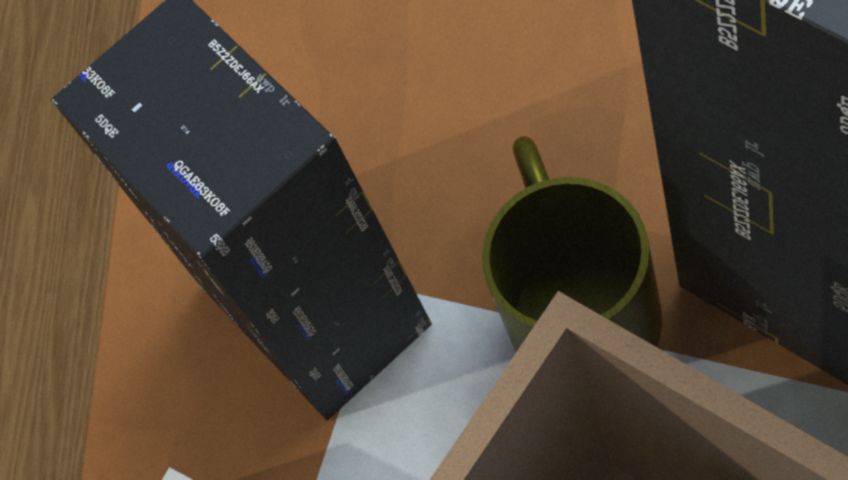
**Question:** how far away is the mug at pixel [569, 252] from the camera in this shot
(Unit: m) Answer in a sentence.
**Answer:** The mug at pixel [569, 252] has a depth from the camera of 0.820 metres.

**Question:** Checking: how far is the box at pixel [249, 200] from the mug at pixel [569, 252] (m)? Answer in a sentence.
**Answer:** The vector from the box at pixel [249, 200] to the mug at pixel [569, 252] has a length of 0.211 metres.

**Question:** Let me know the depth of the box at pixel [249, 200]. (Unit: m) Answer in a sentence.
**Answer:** The camera is separated from the box at pixel [249, 200] by 0.650 metres.

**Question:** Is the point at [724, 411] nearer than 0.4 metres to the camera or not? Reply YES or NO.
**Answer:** NO

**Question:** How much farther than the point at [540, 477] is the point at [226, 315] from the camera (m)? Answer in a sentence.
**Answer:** Taking the point at [540, 477] as the reference, the point at [226, 315] is farther away by 0.150 metres.

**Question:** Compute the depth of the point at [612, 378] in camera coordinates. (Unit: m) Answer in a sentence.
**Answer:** The distance between the lens and the point at [612, 378] is 0.653 metres.

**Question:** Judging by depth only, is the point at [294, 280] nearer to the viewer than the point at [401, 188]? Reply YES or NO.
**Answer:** YES

